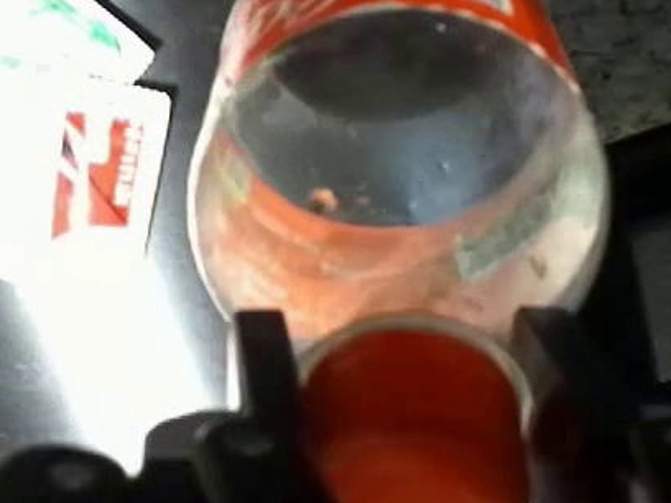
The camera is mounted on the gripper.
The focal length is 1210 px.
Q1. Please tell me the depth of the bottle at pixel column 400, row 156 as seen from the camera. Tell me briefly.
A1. Somewhere near 18.4 cm.

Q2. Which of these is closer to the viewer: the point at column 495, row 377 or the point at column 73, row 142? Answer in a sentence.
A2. The nearer one is the point at column 495, row 377.

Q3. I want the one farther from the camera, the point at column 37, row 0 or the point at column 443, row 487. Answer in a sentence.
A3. The point at column 37, row 0 is further.

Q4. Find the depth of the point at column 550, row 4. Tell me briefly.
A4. Approximately 67.2 cm.

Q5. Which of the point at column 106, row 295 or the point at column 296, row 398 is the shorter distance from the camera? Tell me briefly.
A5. Closer: the point at column 296, row 398

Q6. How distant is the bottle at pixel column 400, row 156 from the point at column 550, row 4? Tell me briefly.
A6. Straight line: 51.4 cm.

